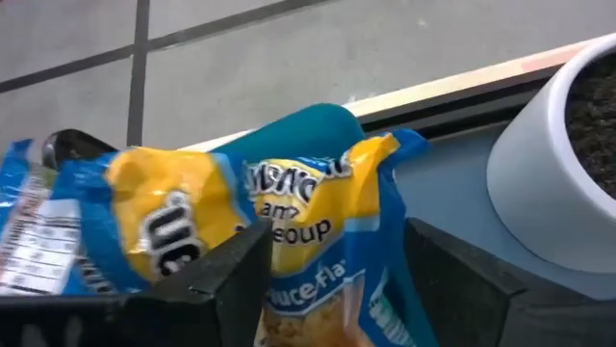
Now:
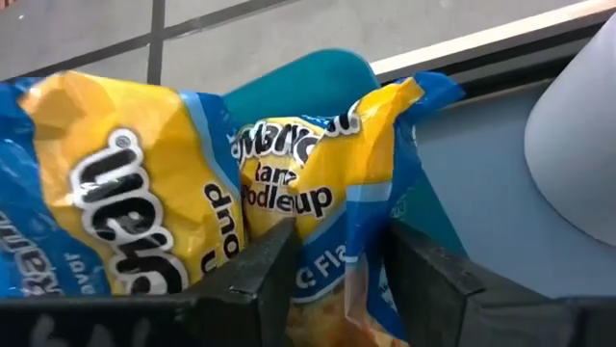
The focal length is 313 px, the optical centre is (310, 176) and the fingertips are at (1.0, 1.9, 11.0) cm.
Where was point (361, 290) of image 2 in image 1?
[355, 306]
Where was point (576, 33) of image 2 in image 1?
[518, 87]
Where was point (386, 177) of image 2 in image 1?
[374, 211]
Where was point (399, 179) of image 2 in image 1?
[385, 213]
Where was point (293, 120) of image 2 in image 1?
[292, 164]
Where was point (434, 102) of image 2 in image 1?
[408, 152]
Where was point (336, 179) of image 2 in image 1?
[334, 213]
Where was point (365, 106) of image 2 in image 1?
[354, 155]
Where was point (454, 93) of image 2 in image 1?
[424, 145]
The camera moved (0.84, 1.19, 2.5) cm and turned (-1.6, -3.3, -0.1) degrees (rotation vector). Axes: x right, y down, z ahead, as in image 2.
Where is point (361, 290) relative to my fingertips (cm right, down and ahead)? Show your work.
In image 1: (355, 306)
Lens distortion: small
Corrected for the turn = (355, 306) rotated by (1.6, 3.3, 0.1) degrees = (373, 297)
Disparity in x = 373 - 361 = 12 px
Pixels from centre = 373 - 310 = 63 px
Depth = (focal length * move right - pixels from centre * move ahead) / disparity = (313 * 0.84 - 63 * 2.5) / 12 = (262.92 - 157.5) / 12 = 105.42 / 12 = 8.8 cm
Right of the camera = (x - centre x) * depth / focal length = (361 - 310) * 8.8 / 313 = 1.4 cm
Down from the camera = (y - centre y) * depth / focal length = (290 - 176) * 8.8 / 313 = 3.2 cm
Offset = (right, down, depth) - fingertips = (1.4, 3.2, 8.8) - (1.0, 1.9, 11.0) = (0.4, 1.3, -2.2) cm
Between the fingers? maybe
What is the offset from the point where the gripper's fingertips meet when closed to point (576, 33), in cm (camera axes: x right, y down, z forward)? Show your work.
In image 1: (518, 87)
Lens distortion: small
Corrected for the turn = (518, 87) rotated by (1.6, 3.3, 0.1) degrees = (547, 74)
Disparity in y = 74 - 33 = 41 px
Pixels from centre = 74 - 176 = -102 px
Depth = (focal length * move down - pixels from centre * move ahead) / disparity = (313 * 1.19 - (-102) * 2.5) / 41 = (372.47 - (-255)) / 41 = 627.47 / 41 = 15.3 cm
Right of the camera = (x - centre x) * depth / focal length = (576 - 310) * 15.3 / 313 = 13.0 cm
Down from the camera = (y - centre y) * depth / focal length = (33 - 176) * 15.3 / 313 = -7.0 cm
Offset = (right, down, depth) - fingertips = (13.0, -7.0, 15.3) - (1.0, 1.9, 11.0) = (12.0, -8.9, 4.3) cm
Between the fingers? no
